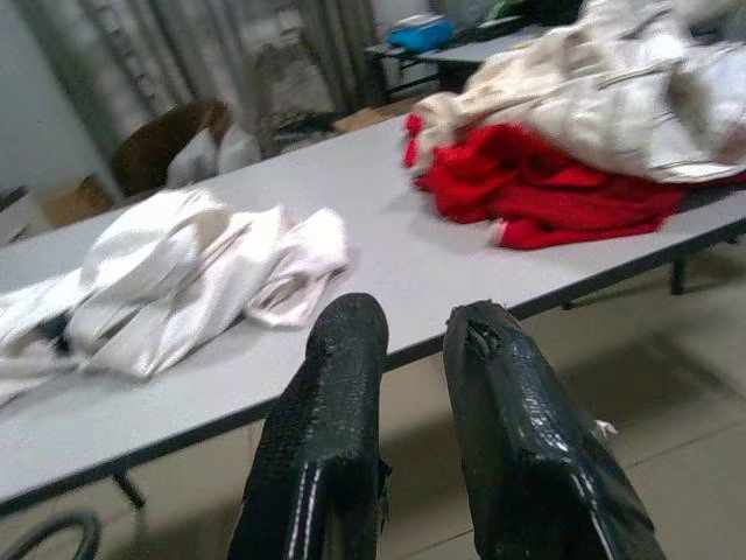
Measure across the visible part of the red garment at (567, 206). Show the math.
True span ≈ 22.0 cm
Edges: (433, 158), (642, 234)
Apparent span = sqrt((642 - 433)^2 + (234 - 158)^2) = 222 px
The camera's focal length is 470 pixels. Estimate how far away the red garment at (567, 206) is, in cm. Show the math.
Depth = focal length * true span / apparent span = 470 * 22.0 / 222 = 46.6 cm
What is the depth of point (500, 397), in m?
0.06
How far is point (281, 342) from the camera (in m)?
0.36
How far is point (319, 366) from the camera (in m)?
0.07
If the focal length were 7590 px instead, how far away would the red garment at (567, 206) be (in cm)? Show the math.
Depth = focal length * true span / apparent span = 7590 * 22.0 / 222 = 752.2 cm
